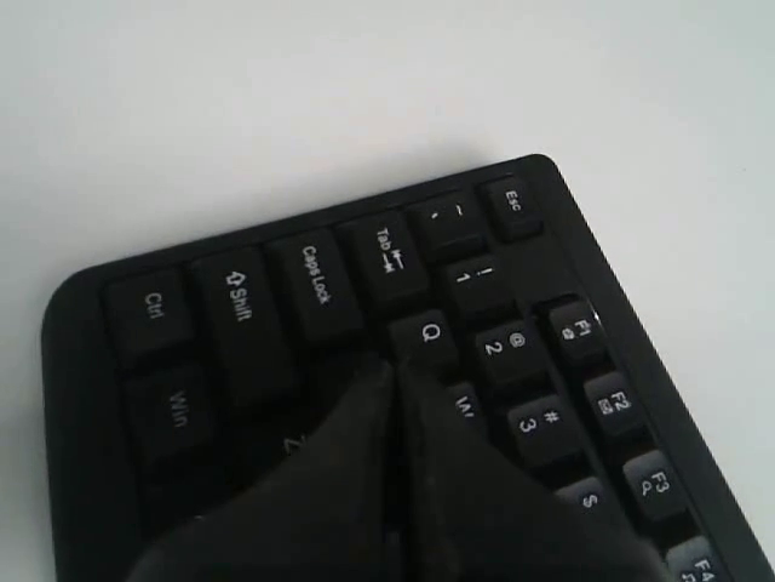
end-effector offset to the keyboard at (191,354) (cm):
4.5 left, then 0.8 up, then 2.0 forward
